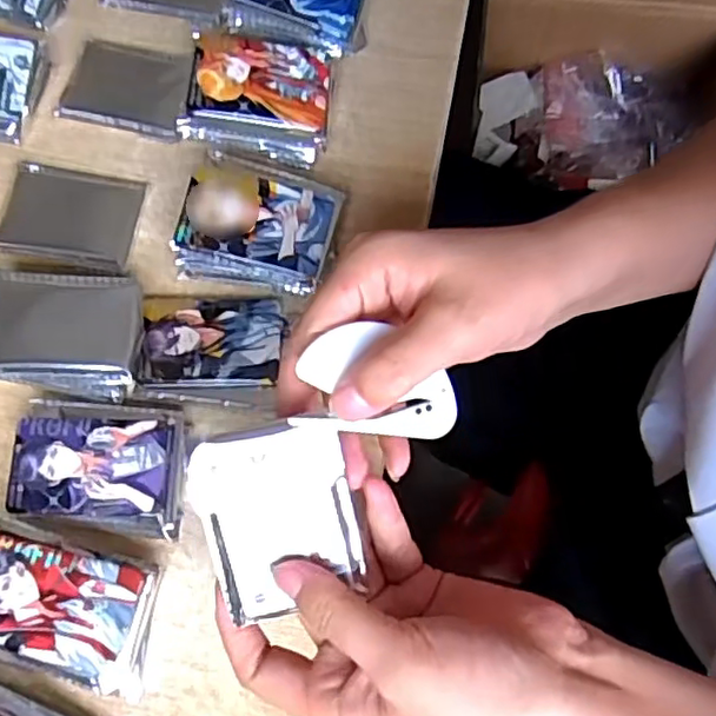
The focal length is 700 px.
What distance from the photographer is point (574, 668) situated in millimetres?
294

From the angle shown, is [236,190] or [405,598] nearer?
[405,598]

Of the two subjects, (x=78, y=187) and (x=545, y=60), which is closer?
(x=78, y=187)

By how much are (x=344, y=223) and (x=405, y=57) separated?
136 mm

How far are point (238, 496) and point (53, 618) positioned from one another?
0.14 meters

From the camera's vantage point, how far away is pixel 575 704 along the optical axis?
0.918 feet

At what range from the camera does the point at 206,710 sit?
368 mm

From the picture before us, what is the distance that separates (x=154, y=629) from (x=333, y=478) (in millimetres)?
158

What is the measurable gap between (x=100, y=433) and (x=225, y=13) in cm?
28.9

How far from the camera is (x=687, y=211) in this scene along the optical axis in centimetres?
36.5

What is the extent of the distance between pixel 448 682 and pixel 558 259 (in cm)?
18.2

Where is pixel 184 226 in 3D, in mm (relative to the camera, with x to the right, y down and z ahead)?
(-100, -75, 403)

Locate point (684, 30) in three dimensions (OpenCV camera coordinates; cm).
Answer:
(43.0, -43.2, 92.4)

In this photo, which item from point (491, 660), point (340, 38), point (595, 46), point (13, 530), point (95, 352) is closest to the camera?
point (491, 660)

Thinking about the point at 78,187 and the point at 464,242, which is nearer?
the point at 464,242

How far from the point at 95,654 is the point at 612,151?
3.053 ft

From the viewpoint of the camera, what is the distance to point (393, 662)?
273 mm

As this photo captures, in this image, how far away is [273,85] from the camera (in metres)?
0.43

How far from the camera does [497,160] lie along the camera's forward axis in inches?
38.81

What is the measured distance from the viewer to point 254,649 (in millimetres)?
319

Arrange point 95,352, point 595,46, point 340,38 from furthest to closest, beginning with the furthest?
point 595,46, point 340,38, point 95,352

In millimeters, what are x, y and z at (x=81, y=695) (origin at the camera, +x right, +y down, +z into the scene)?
(-147, 179, 372)

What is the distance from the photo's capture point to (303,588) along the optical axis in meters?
0.29
